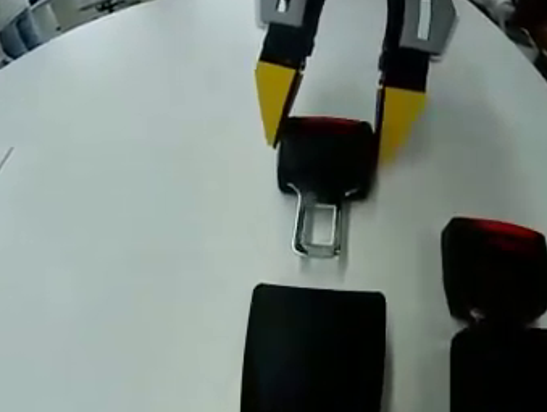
How far from the camera would you say point (89,133) is in mm? Tell me briefly. Its depth is about 254 mm.
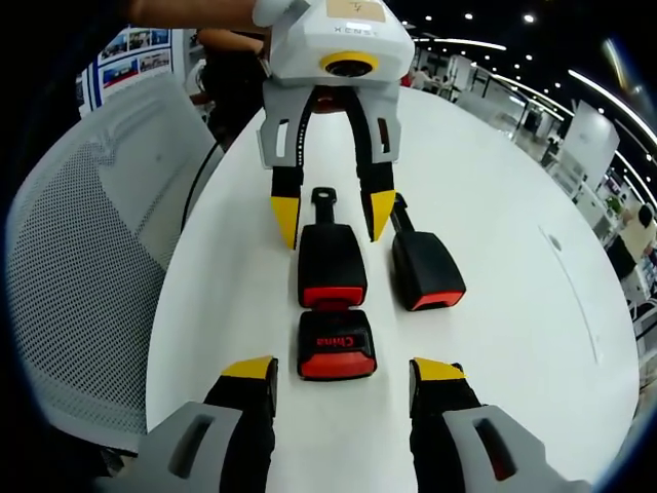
How far from the camera would you say point (492,113) is in mm? Tell me briefly. Its depth is about 856 mm.
